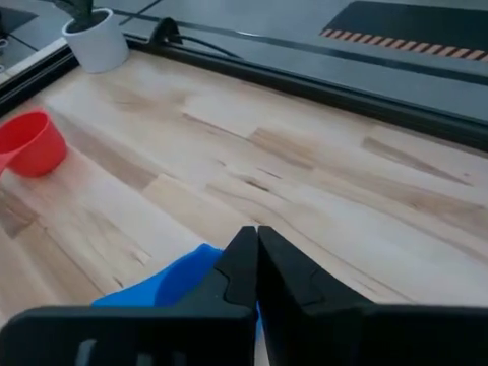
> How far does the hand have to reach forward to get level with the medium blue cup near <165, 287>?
4.2 inches along the approach axis.
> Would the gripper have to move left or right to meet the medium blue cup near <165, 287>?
Should be left.
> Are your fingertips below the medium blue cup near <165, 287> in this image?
No.
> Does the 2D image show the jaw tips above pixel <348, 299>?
Yes.
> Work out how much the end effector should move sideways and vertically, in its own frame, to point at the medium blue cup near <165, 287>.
Move the gripper 2.2 inches to the left and 4.1 inches down.
